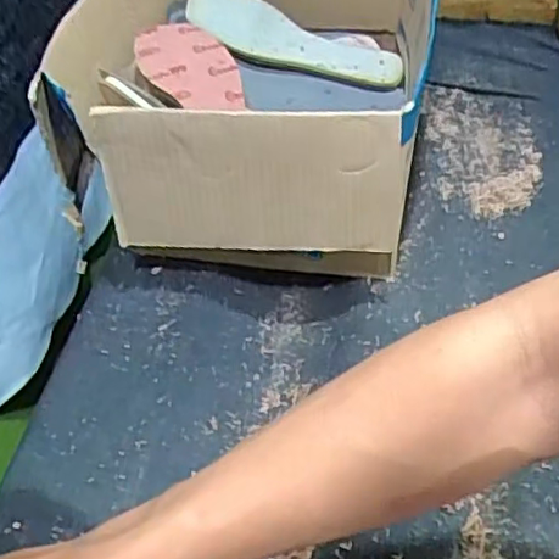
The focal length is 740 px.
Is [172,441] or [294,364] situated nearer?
[172,441]

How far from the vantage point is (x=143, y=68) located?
0.705 meters

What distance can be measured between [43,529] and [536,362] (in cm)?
35.6

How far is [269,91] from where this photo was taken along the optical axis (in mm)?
776

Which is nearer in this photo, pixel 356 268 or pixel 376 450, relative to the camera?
pixel 376 450

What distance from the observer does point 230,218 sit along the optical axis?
59.8cm

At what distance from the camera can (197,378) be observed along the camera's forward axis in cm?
61.0

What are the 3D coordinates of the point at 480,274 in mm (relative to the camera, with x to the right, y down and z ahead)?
(184, -4, 671)

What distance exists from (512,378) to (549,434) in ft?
0.107

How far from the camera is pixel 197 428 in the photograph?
0.580 m

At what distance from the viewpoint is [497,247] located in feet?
2.272

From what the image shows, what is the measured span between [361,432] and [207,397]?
10.97 inches

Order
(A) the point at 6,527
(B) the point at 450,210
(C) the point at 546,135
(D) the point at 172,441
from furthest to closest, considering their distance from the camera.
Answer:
(C) the point at 546,135 → (B) the point at 450,210 → (D) the point at 172,441 → (A) the point at 6,527

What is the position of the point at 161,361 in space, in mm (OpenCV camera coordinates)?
(-96, 67, 607)

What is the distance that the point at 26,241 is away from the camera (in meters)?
0.901

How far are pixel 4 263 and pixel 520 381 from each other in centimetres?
68.4

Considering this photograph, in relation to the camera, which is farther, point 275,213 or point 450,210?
point 450,210

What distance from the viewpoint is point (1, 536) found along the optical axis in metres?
0.505

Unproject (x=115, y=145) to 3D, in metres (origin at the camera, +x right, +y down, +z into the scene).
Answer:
(-0.124, -0.101, 0.573)

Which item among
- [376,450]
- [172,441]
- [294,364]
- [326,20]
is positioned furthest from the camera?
[326,20]

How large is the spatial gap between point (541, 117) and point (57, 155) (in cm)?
51.9

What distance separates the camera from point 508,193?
72.9cm

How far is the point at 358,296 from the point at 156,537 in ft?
1.149
